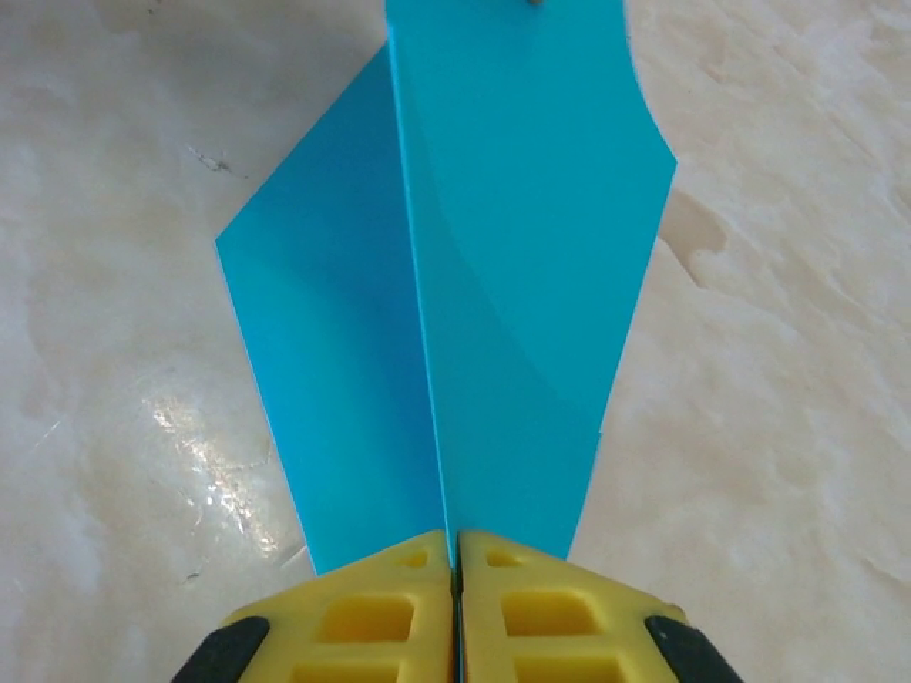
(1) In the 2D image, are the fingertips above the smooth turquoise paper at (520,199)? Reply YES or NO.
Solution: NO.
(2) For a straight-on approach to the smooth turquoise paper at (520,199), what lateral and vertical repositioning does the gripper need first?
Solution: Slide 0.7 inches to the right and 1.7 inches up.
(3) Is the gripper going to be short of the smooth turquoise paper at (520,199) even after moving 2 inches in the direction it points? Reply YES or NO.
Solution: YES.
